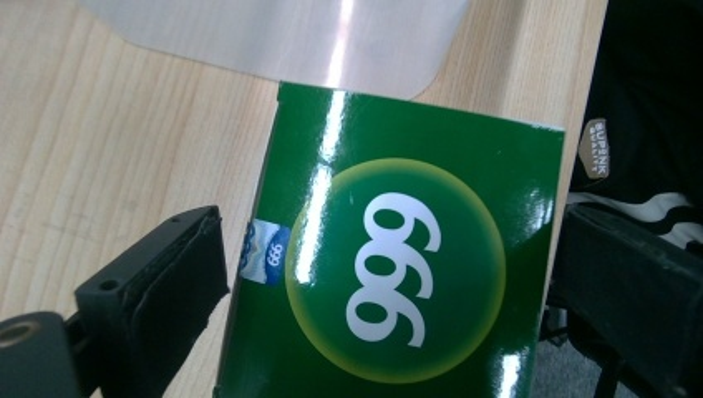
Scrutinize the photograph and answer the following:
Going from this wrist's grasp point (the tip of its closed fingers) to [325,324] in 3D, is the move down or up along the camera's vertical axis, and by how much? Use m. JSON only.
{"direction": "down", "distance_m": 0.023}

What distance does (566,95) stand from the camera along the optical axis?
17.0 centimetres

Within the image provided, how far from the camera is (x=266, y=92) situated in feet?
0.568

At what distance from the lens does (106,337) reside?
0.057 meters

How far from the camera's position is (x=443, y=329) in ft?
0.281

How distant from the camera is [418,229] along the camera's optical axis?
0.088 meters

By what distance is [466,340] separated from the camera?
85 millimetres

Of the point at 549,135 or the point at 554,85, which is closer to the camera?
the point at 549,135

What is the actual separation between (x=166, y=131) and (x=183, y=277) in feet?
0.409

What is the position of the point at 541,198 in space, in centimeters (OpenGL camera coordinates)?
(4.7, 0.0, -8.8)

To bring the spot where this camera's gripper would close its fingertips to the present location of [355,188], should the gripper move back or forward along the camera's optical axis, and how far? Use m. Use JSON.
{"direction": "back", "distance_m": 0.023}

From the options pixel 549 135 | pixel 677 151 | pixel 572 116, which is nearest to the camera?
pixel 549 135

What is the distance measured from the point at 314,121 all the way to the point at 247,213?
0.088 m

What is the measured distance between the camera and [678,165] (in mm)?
242

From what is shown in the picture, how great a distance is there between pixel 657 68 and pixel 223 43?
0.877 ft

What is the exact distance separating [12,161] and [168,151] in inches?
3.06

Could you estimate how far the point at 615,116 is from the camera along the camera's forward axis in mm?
240

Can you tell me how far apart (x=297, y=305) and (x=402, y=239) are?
30 millimetres

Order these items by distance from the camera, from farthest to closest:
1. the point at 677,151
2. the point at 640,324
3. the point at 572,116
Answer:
the point at 677,151 > the point at 572,116 > the point at 640,324

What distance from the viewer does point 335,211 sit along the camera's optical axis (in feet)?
0.294

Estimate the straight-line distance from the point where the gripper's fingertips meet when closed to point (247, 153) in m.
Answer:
0.087

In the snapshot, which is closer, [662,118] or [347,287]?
[347,287]

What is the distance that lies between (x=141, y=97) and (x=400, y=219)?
15.4cm

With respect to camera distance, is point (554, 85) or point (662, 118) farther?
point (662, 118)

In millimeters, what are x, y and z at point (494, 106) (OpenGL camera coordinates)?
(68, 44, -171)

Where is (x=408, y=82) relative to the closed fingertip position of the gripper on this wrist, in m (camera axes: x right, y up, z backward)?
(0.018, 0.063, -0.058)

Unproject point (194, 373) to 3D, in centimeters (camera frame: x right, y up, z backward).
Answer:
(-7.1, -7.9, -16.1)
